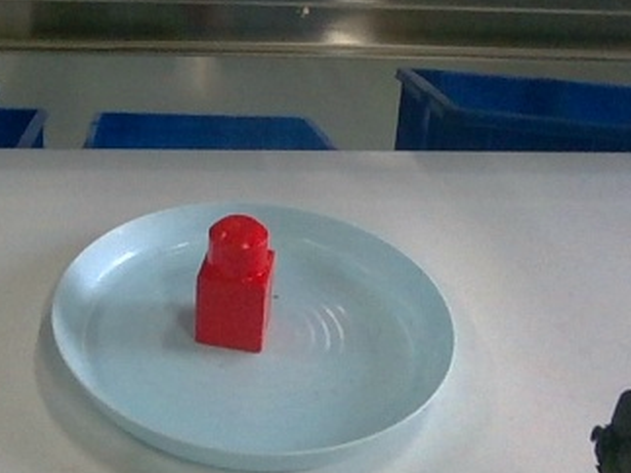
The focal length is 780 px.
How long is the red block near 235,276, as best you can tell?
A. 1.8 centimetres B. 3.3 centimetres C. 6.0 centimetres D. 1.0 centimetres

C

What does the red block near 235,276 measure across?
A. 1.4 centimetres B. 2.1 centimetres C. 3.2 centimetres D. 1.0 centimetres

C

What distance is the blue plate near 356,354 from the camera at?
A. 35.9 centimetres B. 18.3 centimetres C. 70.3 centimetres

A

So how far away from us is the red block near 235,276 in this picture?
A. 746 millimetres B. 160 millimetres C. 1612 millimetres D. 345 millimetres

D

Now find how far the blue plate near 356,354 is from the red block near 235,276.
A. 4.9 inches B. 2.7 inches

B

